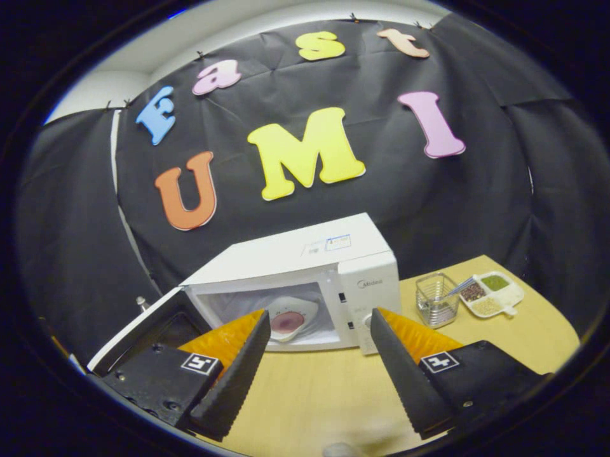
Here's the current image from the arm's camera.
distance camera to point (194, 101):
644 mm
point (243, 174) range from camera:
699 mm
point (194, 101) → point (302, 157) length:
627 mm
